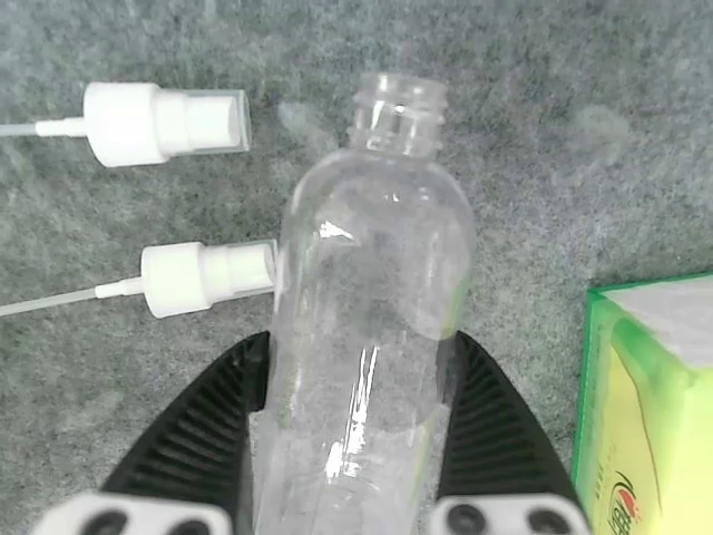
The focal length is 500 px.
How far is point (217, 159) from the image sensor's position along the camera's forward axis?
0.530 ft

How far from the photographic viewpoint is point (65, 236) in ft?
0.546

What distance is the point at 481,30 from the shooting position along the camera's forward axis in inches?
6.07

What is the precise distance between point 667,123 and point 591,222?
0.131 feet

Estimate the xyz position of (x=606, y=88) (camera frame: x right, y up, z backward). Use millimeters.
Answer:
(78, 58, -163)

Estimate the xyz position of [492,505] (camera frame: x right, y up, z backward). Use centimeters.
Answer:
(2.0, -3.7, -7.9)

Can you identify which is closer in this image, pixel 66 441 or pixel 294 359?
pixel 294 359

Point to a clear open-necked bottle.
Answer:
(367, 311)

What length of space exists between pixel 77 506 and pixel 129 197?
0.370 feet

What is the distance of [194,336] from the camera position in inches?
7.17

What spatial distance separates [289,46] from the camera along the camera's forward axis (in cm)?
15.2

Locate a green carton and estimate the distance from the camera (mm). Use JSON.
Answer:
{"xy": [652, 402], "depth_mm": 149}

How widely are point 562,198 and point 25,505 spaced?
0.785 ft

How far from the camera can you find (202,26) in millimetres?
148

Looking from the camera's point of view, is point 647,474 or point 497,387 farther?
point 647,474

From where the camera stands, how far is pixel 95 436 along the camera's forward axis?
193 mm

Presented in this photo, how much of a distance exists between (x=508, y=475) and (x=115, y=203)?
143 mm

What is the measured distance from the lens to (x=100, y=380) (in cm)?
18.5
